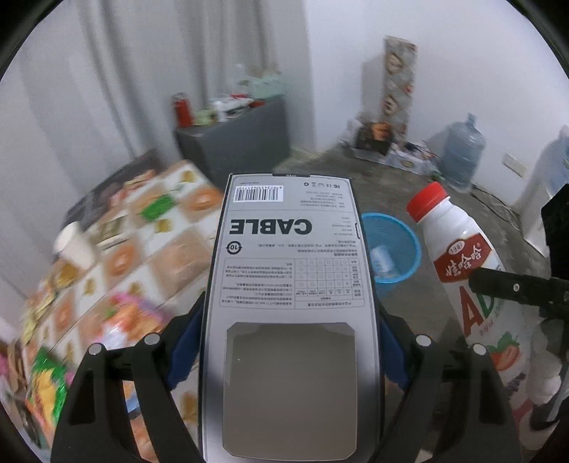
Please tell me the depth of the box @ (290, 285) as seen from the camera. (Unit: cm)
9.1 cm
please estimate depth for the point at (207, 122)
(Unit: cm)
89.2 cm
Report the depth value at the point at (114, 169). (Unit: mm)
772 mm
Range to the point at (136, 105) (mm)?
685 mm
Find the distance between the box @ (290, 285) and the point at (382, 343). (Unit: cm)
4.7 cm
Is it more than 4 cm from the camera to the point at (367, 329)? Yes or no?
yes
